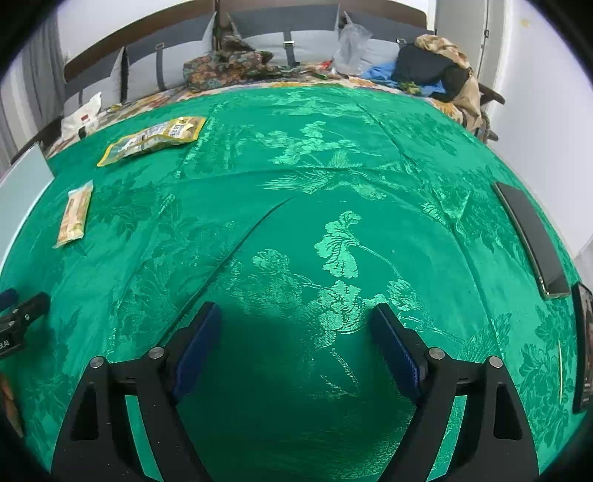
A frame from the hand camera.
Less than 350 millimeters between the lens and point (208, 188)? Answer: yes
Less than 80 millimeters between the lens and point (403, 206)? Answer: no
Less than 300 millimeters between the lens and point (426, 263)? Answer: yes
